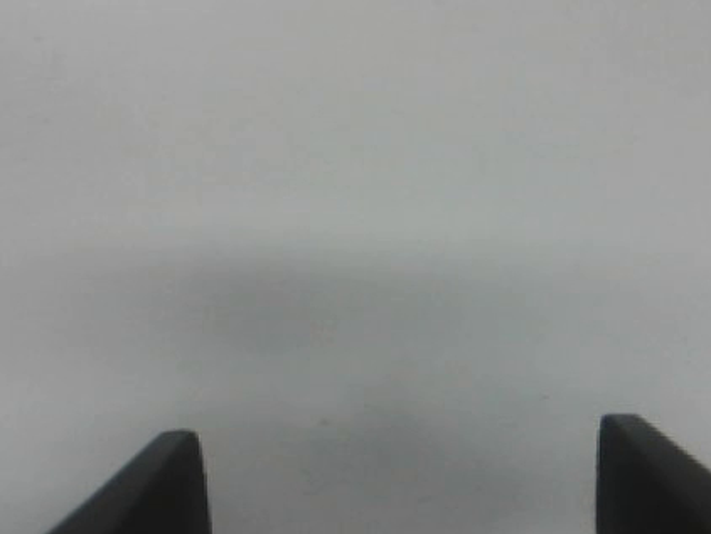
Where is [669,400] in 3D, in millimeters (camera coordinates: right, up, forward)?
(97, -41, 257)

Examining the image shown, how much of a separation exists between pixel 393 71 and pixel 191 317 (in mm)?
82

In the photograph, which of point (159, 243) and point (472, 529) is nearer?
point (159, 243)

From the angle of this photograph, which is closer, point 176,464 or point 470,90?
point 176,464

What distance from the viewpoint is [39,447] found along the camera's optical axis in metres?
0.220

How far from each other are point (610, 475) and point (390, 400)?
0.431 ft

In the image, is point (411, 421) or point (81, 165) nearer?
point (81, 165)

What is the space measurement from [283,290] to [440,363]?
0.050 m

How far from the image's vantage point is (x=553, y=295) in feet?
0.788

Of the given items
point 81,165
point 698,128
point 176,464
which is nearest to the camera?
point 176,464

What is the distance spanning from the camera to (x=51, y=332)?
0.214 meters

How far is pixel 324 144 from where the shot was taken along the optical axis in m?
0.217

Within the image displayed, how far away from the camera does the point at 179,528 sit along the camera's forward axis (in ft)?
0.373

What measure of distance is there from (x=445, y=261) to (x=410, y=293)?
13 millimetres

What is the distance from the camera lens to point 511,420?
0.247 m

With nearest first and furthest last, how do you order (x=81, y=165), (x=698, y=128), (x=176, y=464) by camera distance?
(x=176, y=464) < (x=81, y=165) < (x=698, y=128)

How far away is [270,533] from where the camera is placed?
9.42 inches

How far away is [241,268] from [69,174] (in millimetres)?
47

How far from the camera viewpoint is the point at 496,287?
0.236 m

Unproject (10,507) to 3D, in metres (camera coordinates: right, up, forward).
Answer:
(-0.088, -0.062, 0.222)

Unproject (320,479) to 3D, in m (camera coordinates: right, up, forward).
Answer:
(-0.010, -0.060, 0.239)

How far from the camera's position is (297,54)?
211mm

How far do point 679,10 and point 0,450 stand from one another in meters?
0.213
